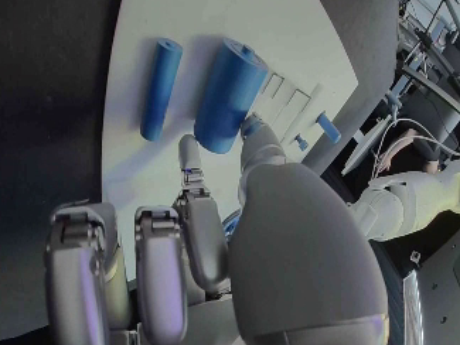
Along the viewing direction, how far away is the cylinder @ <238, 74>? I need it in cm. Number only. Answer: 10.4
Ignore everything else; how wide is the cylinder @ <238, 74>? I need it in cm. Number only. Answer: 3.0
